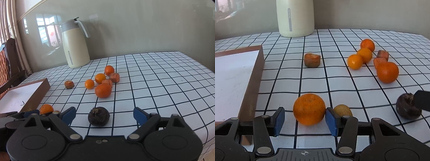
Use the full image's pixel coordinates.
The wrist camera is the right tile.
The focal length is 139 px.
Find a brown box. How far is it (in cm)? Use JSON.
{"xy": [253, 86], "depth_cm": 19.7}
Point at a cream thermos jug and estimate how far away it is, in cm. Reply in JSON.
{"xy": [295, 5], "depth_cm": 40.5}
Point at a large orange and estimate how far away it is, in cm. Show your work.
Position in the image: (309, 109)
Edge pixels: (293, 114), (325, 105)
Size in the image = sqrt((325 - 293)^2 + (114 - 105)^2) = 33 px
Physical size: about 3.6 cm
Depth = focal length * physical size / size in the image = 139 * 3.6 / 33 = 15.2 cm
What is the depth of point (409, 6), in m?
0.48
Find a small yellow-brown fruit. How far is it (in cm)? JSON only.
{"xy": [342, 110], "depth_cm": 14.4}
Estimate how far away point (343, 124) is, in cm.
9.5
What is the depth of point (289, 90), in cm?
23.0
